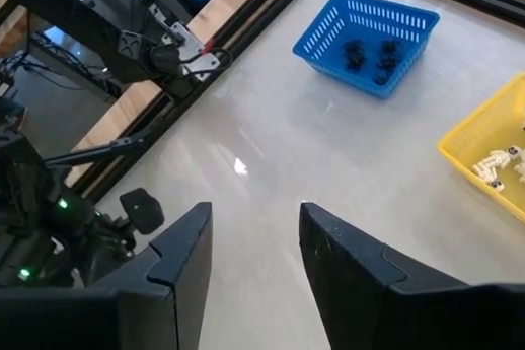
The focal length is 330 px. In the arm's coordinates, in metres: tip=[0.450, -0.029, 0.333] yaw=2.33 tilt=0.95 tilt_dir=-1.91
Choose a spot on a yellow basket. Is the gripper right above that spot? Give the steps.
Yellow basket: pixel (490, 131)
Where the gripper would land: (404, 295)
Offset right in the picture ≈ 0.122 m
Offset up in the picture ≈ 0.161 m
Picture right, in the arm's axes = (cos(yaw), sin(yaw)) = (cos(2.33), sin(2.33)) = (-0.688, 0.725)
Picture up, in the arm's axes = (-sin(yaw), cos(yaw)) = (-0.725, -0.688)
Move = offset right × picture right + offset up × picture up = 0.122 × (-0.688, 0.725) + 0.161 × (-0.725, -0.688) = (-0.201, -0.022) m
Target = tip + move = (0.450, -0.029) + (-0.201, -0.022) = (0.249, -0.051) m
Length of the move = √((-0.201)² + (-0.022)²) = 0.202 m
Lined up (within 0.02 m)? 0.202 ≥ 0.02, so no
